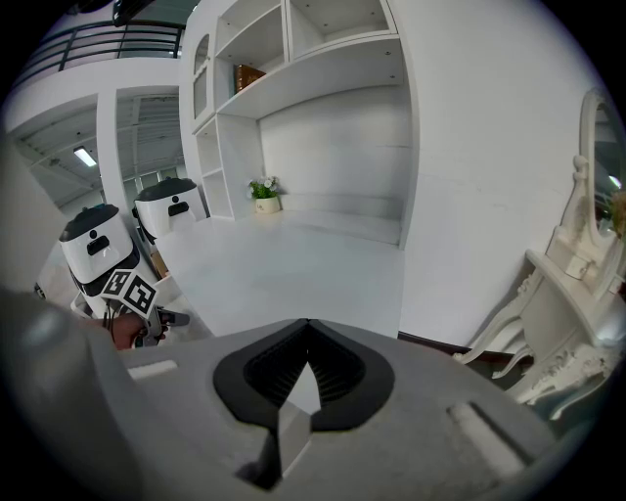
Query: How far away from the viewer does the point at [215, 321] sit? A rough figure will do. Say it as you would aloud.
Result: nineteen centimetres
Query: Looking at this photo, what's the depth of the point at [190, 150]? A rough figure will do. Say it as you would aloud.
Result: one hundred eleven centimetres
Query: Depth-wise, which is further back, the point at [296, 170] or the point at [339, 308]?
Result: the point at [296, 170]
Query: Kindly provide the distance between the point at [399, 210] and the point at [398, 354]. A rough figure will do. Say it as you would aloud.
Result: fifty-five centimetres
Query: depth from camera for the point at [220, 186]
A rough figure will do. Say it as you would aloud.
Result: seventy-nine centimetres
